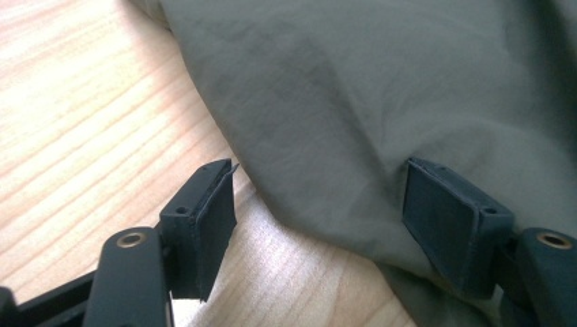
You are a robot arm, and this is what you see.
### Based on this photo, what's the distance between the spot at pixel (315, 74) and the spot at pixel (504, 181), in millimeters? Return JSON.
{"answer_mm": 73}

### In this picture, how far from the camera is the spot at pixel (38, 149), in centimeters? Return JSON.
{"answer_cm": 12.5}

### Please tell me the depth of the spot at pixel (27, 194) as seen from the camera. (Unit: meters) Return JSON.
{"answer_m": 0.116}

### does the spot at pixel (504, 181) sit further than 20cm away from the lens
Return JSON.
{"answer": false}

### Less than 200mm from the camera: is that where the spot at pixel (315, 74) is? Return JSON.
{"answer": true}

